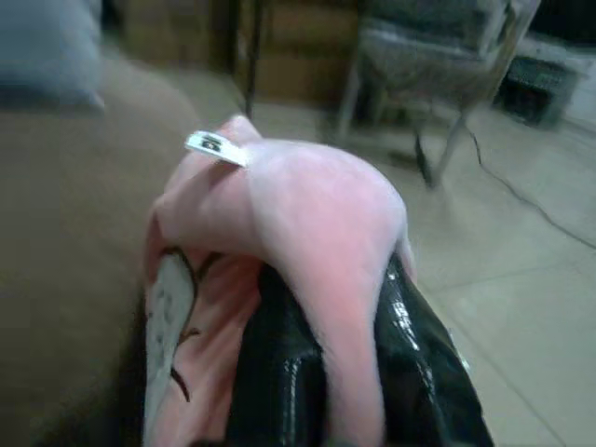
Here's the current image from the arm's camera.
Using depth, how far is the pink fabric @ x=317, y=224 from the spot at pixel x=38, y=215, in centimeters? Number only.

22.6

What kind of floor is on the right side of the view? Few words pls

Light-coloured tile floor

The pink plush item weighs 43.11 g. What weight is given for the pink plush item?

43.11 g

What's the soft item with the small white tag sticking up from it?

It's a pink plush item, draped over the black gripper.

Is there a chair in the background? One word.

Yes

